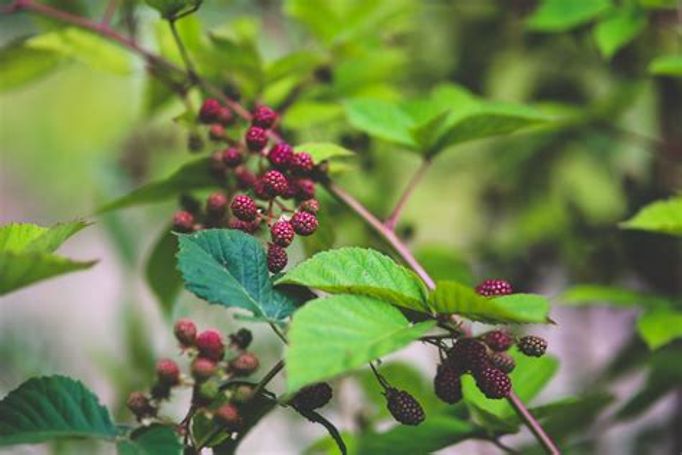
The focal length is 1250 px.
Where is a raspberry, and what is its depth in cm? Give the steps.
Pixel: (312, 396)
Endpoints: (291, 403), (331, 390)
Size in pixels = √((331 - 291)² + (403 - 390)²) = 42 px
Real size ≈ 1.6 cm
Distance = focal length · real size / size in pixels = 1250 · 1.6 / 42 = 47.6 cm
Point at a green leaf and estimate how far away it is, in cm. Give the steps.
Pixel: (344, 337)
Endpoints: (287, 354), (433, 321)
Size in pixels = √((433 - 287)² + (354 - 321)²) = 150 px
Real size ≈ 5.2 cm
Distance = focal length · real size / size in pixels = 1250 · 5.2 / 150 = 43.3 cm
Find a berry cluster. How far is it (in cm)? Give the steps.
Pixel: (255, 183)
Endpoints: (206, 100), (287, 262)
Size in pixels = √((287 - 206)² + (262 - 100)²) = 181 px
Real size ≈ 7.7 cm
Distance = focal length · real size / size in pixels = 1250 · 7.7 / 181 = 53.2 cm
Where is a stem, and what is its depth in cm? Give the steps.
Pixel: (407, 195)
Endpoints: (387, 228), (428, 159)
Size in pixels = √((428 - 387)² + (228 - 159)²) = 80 px
Real size ≈ 3.7 cm
Distance = focal length · real size / size in pixels = 1250 · 3.7 / 80 = 57.8 cm
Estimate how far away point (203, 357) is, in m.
0.48
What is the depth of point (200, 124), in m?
0.60
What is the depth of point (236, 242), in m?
0.48
